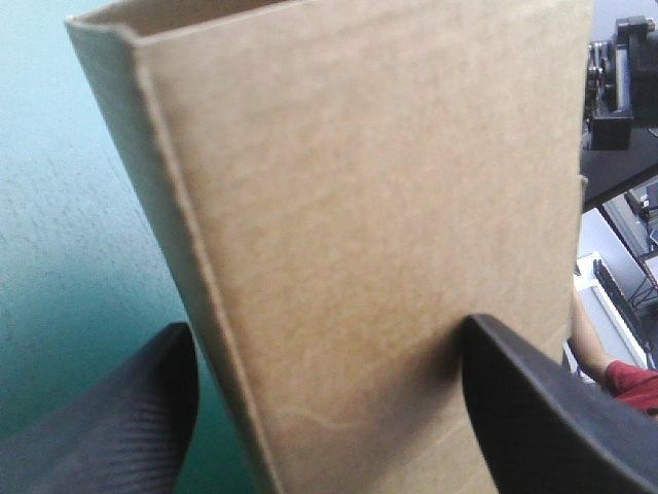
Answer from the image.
From the camera's point of view, is the wall at (360, 206) or the spot at (403, 386) farther away?
a: the spot at (403, 386)
b: the wall at (360, 206)
a
From this vantage point, how far off is the spot at (261, 245)?
a: 8.0 cm
b: 11.6 cm
c: 5.5 cm
d: 16.8 cm
a
Say which is more distant from the camera: the spot at (168, 368) or the spot at (77, 182).
a: the spot at (168, 368)
b: the spot at (77, 182)
b
Where along the depth axis is the spot at (359, 148), counting from the camera?
a: 8.6 cm
b: 19.0 cm
c: 12.7 cm
d: 5.7 cm
a
the depth at the spot at (509, 411)?
a: 20.6 cm
b: 9.4 cm
c: 13.9 cm
b
How far does the spot at (317, 233) lie from the point of view of this shot?
a: 8.6 cm
b: 4.2 cm
c: 17.7 cm
a
